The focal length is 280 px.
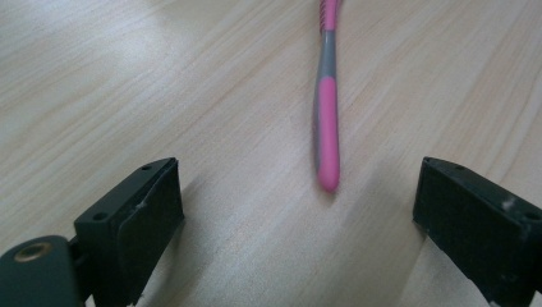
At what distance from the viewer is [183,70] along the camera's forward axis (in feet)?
0.44

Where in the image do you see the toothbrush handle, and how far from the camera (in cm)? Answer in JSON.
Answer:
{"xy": [326, 122], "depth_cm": 11.3}

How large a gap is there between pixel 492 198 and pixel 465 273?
0.02m

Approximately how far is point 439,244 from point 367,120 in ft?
0.19

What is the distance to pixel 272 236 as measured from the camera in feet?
0.33

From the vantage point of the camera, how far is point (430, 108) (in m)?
0.13

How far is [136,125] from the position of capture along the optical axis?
121 millimetres

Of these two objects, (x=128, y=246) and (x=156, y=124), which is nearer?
(x=128, y=246)

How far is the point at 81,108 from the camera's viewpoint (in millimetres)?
124

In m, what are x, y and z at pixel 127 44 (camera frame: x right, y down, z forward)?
(-0.075, -0.057, 0.143)

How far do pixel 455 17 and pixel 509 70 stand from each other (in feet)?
0.14

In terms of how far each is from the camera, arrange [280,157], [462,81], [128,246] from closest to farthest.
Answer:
[128,246]
[280,157]
[462,81]

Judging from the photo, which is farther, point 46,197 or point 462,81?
point 462,81

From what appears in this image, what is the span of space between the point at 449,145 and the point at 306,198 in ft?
0.22

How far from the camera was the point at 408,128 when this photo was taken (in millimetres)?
122

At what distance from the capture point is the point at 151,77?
0.13 m

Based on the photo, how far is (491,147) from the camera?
0.12 metres

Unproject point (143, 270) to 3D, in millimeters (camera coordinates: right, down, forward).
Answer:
(-32, 29, 68)
